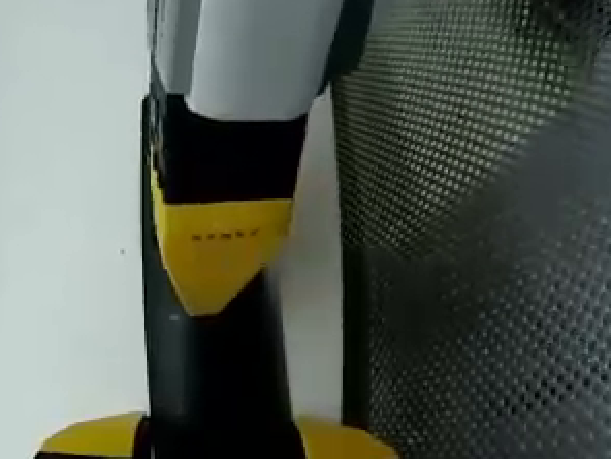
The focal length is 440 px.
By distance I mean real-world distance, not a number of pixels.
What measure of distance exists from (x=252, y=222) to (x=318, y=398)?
0.074 metres

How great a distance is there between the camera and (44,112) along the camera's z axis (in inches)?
6.54

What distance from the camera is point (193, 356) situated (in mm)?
118

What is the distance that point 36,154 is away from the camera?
0.156 meters

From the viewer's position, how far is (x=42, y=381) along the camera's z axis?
119 millimetres

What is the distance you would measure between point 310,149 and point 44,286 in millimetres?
117

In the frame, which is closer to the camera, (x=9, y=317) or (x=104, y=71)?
(x=9, y=317)

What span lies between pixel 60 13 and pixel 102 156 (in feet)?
0.383

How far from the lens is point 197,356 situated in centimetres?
11.8

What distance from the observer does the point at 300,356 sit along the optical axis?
0.140 m

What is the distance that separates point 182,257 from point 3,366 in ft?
0.294

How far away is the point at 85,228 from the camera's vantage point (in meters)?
0.146

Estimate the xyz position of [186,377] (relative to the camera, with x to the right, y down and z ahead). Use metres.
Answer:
(-0.032, 0.042, 0.116)

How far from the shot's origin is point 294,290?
150 mm

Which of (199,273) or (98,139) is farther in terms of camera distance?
(98,139)

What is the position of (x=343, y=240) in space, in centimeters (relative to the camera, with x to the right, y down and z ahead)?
(1.5, 0.4, 17.0)

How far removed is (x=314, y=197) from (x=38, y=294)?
0.358 feet

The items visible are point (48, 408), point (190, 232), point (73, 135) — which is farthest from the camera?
point (73, 135)

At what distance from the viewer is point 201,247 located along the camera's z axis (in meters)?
0.090

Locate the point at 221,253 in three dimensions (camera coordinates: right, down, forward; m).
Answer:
(-0.018, 0.005, 0.093)

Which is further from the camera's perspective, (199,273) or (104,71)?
(104,71)

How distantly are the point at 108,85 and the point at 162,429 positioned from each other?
150 mm

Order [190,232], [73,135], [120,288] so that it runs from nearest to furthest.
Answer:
[190,232] < [120,288] < [73,135]
